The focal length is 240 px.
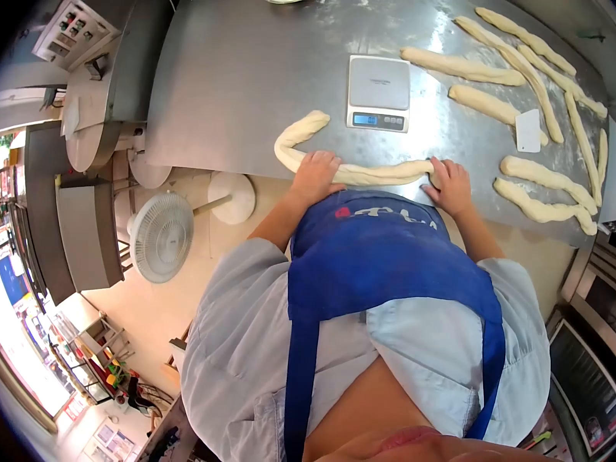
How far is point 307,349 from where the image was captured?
17.6 centimetres

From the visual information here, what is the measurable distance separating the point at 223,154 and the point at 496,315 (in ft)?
2.238

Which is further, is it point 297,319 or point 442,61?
point 442,61

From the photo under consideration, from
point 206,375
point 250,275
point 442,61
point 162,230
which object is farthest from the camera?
point 162,230

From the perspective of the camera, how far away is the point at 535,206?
463 millimetres

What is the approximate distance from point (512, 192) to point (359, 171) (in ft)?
1.483

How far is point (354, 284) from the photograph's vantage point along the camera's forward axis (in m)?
0.200

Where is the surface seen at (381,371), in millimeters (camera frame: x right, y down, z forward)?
(56, 111, 158)

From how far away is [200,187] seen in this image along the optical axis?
143.8 centimetres

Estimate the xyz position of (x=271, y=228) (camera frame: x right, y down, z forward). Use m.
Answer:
(-0.070, -0.004, 0.451)

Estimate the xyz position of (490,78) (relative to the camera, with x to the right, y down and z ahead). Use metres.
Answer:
(0.466, -0.400, 0.380)

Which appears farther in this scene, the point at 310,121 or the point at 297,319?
the point at 310,121

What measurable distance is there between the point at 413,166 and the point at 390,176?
6.1cm

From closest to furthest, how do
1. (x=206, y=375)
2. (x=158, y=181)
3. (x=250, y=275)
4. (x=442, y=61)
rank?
(x=206, y=375)
(x=250, y=275)
(x=442, y=61)
(x=158, y=181)

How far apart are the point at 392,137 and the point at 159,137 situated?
0.717 meters

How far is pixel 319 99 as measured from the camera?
51.8cm

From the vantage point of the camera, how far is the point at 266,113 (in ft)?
1.810

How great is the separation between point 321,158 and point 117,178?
2.185 m

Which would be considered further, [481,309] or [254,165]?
[254,165]

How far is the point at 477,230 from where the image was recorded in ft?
1.414

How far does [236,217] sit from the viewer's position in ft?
4.814

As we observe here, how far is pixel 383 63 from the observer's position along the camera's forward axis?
1.436 feet

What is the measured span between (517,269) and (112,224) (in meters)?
1.802
